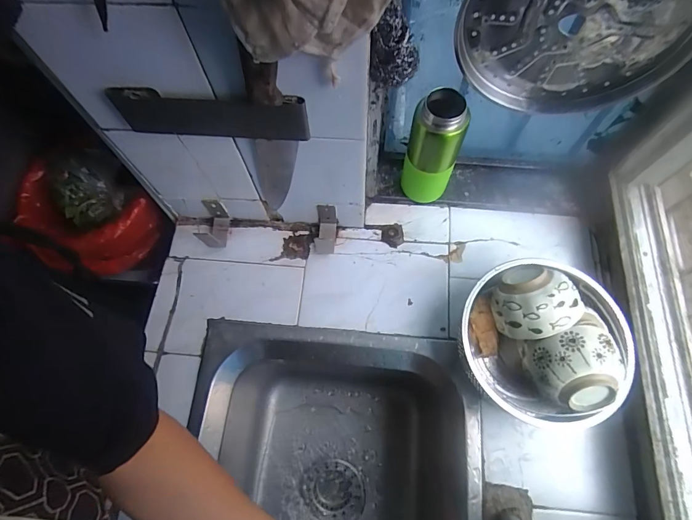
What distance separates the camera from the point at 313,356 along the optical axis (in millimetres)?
598

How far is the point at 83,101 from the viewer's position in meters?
0.414

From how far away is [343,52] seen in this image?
0.334m

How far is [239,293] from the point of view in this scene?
622mm

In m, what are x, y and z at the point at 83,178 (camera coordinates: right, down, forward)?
(-0.435, -0.135, 0.660)

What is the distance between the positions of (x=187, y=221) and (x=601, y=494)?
71.1 cm

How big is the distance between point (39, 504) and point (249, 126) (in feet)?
1.142

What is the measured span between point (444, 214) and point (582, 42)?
287 mm

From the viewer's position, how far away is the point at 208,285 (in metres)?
0.626

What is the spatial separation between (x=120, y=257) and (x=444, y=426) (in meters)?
0.636

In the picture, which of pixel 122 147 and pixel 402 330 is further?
pixel 402 330

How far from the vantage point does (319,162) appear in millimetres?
493

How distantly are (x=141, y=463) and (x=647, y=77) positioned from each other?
0.643 metres

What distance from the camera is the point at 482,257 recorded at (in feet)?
2.054

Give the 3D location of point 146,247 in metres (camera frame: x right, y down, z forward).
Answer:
(-0.352, -0.022, 0.703)

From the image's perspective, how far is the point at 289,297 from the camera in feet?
2.014

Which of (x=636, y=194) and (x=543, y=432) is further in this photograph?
(x=636, y=194)

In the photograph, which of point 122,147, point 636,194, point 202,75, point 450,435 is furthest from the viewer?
point 450,435

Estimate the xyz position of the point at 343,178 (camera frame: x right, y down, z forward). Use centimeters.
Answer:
(-0.3, -10.6, 52.0)

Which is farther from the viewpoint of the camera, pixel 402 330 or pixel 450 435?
pixel 450 435

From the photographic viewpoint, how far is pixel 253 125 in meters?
0.418

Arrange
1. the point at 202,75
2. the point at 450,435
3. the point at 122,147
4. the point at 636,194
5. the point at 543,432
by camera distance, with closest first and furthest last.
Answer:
1. the point at 202,75
2. the point at 122,147
3. the point at 543,432
4. the point at 636,194
5. the point at 450,435

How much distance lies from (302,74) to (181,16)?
10.6 cm
